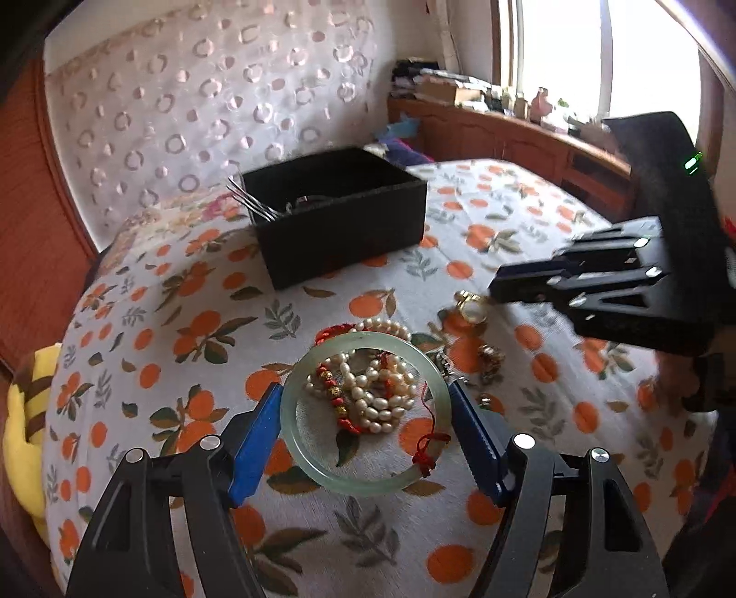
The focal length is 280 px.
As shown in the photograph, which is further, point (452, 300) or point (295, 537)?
point (452, 300)

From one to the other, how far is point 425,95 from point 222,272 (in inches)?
78.10

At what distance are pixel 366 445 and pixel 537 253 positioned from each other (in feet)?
0.701

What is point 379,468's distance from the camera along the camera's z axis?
0.381 feet

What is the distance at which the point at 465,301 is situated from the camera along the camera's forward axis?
7.11 inches

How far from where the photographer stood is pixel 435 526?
95 millimetres

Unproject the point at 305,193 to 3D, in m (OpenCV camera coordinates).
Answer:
(-0.063, -0.121, 0.265)

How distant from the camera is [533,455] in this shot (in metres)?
0.060

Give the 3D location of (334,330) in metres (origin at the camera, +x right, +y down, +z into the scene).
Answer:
(-0.020, 0.011, 0.171)

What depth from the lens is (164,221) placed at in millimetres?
897

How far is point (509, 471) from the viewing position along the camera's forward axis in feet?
0.201

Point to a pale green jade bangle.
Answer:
(295, 433)

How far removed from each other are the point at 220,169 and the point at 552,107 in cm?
212.6

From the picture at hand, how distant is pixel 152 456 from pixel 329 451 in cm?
10.8

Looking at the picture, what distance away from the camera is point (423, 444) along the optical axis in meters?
0.121

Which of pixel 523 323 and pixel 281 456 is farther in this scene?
pixel 523 323

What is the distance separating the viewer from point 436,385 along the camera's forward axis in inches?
4.28

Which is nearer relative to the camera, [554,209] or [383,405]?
[383,405]

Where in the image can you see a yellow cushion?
(23, 414)

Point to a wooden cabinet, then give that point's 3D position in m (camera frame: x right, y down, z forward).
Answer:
[506,134], at (0.713, -0.917, 1.107)
